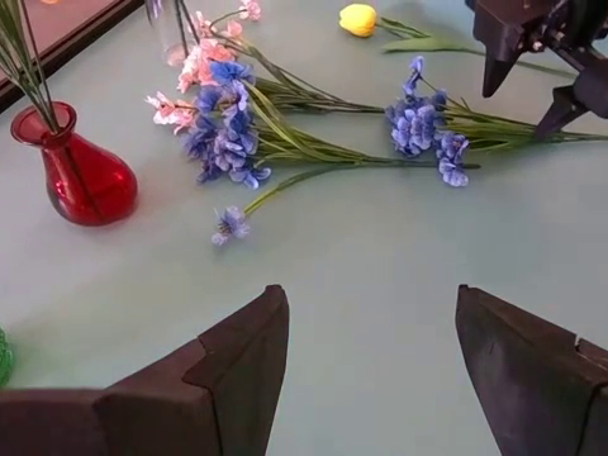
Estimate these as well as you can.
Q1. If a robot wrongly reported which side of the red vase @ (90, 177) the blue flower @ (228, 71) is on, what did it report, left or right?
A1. Left.

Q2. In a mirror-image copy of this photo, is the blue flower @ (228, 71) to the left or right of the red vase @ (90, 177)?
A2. Left.

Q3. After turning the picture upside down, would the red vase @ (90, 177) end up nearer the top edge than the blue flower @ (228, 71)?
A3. Yes.

